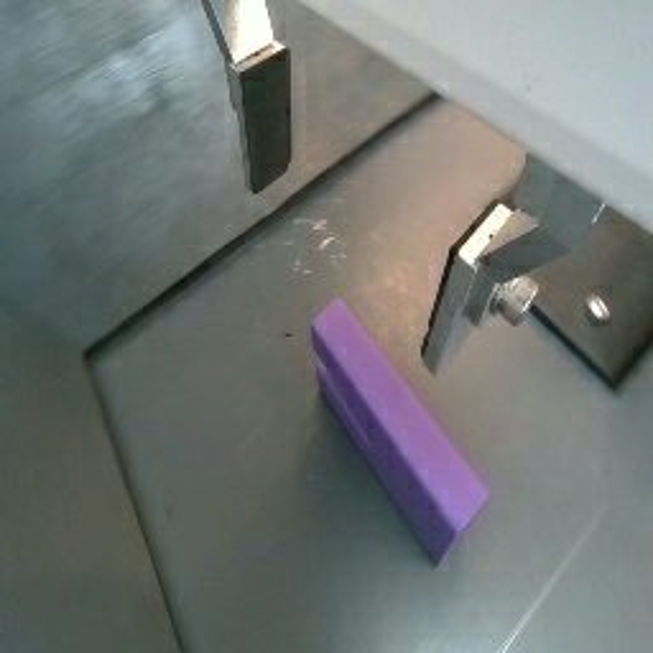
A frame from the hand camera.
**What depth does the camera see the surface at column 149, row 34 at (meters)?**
approx. 0.273 m

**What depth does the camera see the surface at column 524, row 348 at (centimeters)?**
approx. 24.9 cm

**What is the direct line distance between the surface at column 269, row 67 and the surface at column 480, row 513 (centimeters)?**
approx. 18.8 cm

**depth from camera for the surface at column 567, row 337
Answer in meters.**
approx. 0.242 m

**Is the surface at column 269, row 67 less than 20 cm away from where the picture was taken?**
yes

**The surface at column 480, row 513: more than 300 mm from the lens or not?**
no

